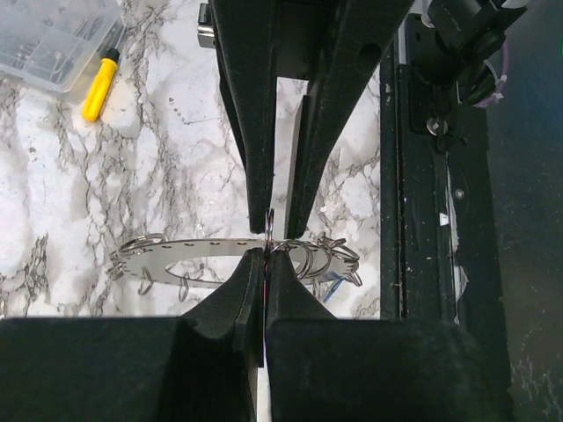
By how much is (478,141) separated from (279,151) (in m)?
0.281

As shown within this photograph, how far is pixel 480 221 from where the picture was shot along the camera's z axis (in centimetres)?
44.1

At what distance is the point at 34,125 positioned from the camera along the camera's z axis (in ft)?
1.312

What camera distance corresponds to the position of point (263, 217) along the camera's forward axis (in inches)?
5.70

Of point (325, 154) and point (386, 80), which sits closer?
point (325, 154)

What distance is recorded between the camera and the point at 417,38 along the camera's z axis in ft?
1.656

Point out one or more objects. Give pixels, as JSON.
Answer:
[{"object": "keyring", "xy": [176, 251]}]

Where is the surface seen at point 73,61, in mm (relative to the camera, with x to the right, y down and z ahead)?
(-241, -176, 389)

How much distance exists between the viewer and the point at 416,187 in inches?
17.54

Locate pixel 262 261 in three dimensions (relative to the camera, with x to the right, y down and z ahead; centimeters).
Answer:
(-0.8, 1.7, 13.0)

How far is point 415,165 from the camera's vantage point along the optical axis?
0.454m

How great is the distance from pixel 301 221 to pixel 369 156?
0.329 m

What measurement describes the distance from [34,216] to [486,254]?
1.745ft

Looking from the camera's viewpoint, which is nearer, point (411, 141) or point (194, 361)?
point (194, 361)

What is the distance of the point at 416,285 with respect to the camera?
411 millimetres

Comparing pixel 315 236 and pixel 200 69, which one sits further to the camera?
pixel 200 69

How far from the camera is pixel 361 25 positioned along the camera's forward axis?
0.333 feet

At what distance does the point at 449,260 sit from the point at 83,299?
1.378ft
